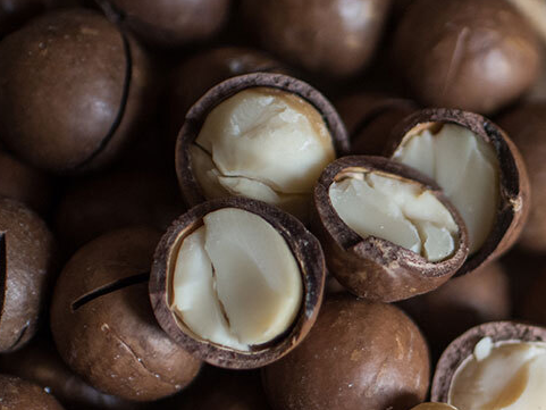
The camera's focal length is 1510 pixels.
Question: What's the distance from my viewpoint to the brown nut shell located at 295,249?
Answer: 8 in

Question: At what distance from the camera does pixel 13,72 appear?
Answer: 8 in

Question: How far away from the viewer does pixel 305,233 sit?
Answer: 8 in

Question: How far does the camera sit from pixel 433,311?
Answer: 9 in

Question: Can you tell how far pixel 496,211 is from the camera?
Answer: 8 in

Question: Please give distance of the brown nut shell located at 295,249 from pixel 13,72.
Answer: 2 in

